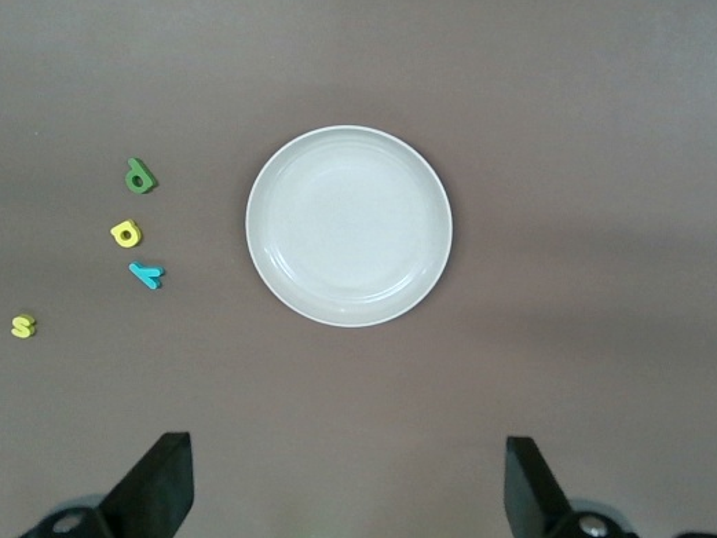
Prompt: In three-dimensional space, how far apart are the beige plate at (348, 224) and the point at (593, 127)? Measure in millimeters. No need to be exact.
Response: About 252 mm

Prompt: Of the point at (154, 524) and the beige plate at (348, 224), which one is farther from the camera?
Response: The beige plate at (348, 224)

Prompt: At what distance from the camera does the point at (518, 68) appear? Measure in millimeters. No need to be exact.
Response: About 476 mm

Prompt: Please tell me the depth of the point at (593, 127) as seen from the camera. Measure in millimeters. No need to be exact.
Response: About 485 mm

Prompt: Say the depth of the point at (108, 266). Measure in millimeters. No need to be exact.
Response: About 577 mm

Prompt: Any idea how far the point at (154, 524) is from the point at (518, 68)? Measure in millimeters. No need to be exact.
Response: About 467 mm

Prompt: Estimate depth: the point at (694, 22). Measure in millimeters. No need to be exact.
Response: About 449 mm

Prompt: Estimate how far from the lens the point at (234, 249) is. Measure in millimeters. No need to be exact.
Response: About 558 mm

